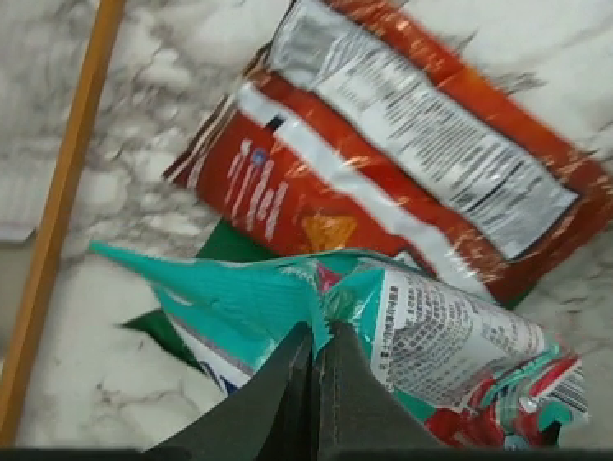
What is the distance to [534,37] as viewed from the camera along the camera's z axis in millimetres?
416

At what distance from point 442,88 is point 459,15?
0.096 metres

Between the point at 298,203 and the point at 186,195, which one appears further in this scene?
the point at 186,195

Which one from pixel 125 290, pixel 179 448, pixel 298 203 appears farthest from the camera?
pixel 125 290

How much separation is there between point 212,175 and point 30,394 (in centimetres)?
17.9

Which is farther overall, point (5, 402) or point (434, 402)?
point (5, 402)

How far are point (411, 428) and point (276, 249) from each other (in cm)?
28.3

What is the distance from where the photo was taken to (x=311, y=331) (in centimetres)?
13.5

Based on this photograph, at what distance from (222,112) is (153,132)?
0.065m

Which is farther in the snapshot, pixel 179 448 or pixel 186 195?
pixel 186 195

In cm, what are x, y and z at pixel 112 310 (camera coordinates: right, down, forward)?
(-12.2, 5.1, 41.3)

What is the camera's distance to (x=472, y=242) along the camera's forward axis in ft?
1.072

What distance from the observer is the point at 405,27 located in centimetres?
36.5

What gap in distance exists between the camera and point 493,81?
1.352 feet

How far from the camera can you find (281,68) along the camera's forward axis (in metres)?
0.381

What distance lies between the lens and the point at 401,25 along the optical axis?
36.5cm

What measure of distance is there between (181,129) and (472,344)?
0.316 m

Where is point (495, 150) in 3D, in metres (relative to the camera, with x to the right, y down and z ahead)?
(0.102, -0.043, 0.342)

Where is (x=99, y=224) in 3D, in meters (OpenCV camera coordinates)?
(-0.135, -0.003, 0.430)

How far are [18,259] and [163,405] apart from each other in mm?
130

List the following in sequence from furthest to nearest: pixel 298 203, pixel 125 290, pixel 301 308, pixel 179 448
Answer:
pixel 125 290, pixel 298 203, pixel 301 308, pixel 179 448

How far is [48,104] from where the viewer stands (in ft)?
1.507

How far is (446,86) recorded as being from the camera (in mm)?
361
